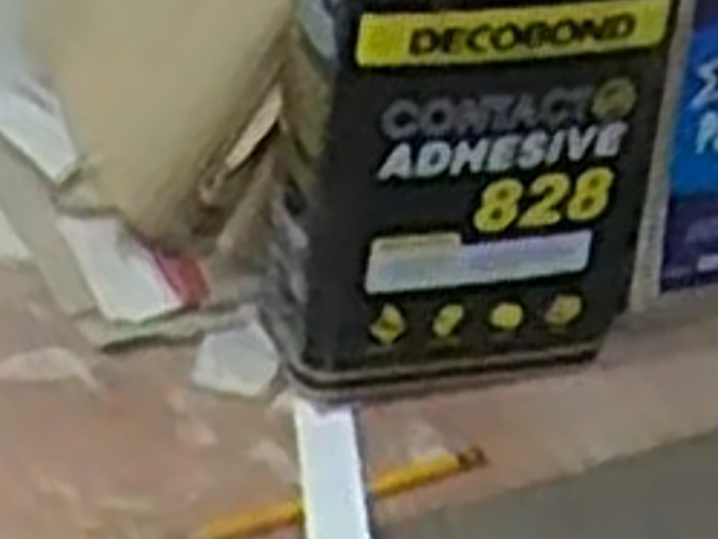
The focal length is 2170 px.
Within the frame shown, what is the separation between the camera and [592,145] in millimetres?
1057

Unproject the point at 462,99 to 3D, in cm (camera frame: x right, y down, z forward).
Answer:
(4.8, -7.9, 102.0)

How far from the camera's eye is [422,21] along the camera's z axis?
0.992 metres

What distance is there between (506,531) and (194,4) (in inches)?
12.42

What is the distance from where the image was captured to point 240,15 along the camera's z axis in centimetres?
108.9

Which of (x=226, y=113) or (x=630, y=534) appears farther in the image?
(x=226, y=113)

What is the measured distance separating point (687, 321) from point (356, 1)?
0.285 metres

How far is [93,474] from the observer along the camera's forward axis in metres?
1.050

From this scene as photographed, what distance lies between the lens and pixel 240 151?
42.97 inches

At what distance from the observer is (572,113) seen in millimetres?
1042

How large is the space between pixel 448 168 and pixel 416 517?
0.166 metres

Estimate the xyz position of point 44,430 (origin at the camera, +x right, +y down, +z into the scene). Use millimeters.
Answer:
(-156, 80, 1080)

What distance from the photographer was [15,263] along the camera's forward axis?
1.183 meters

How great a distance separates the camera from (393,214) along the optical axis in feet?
3.404

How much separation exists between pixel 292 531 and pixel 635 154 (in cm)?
25.7

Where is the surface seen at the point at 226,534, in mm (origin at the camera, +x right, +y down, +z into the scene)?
(-61, 122, 995)

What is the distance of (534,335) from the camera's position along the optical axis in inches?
42.94

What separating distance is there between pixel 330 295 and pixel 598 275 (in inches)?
5.53
